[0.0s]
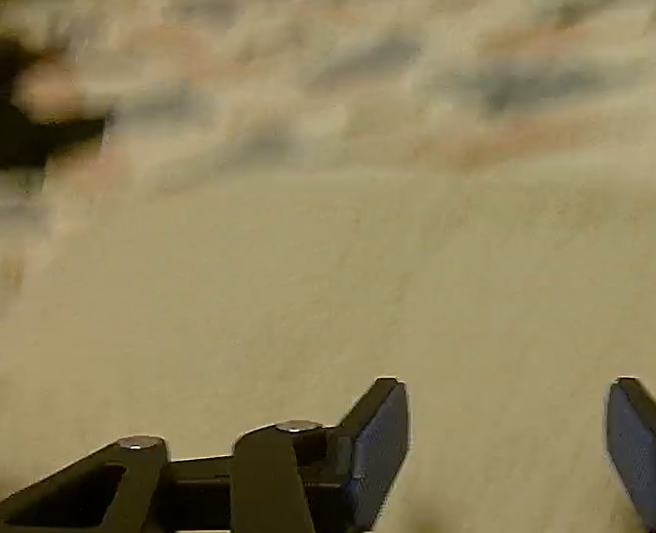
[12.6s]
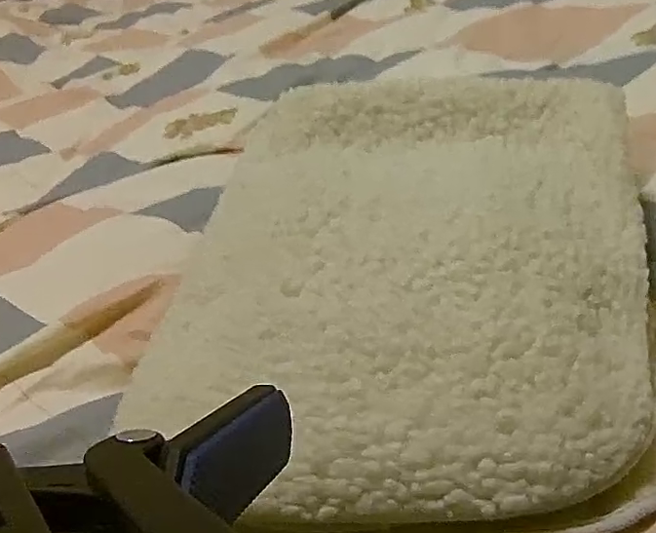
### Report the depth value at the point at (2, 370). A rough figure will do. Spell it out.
Eighteen inches.

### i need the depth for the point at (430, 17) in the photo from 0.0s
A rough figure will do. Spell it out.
Thirty-four inches.

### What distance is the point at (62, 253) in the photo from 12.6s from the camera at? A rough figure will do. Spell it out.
Twenty-two inches.

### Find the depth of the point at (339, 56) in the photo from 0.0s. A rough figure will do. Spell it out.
Thirty-three inches.

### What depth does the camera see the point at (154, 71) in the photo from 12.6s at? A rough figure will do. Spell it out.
Thirty-six inches.

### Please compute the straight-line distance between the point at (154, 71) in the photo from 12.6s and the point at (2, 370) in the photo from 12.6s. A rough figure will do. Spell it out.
Twenty-three inches.

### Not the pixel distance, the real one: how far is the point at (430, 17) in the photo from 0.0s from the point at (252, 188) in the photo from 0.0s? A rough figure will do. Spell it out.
Twenty-two inches.

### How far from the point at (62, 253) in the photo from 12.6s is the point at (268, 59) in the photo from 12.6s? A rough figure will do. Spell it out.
Fifteen inches.

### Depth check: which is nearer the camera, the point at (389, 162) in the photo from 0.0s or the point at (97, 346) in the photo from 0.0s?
The point at (97, 346) in the photo from 0.0s.

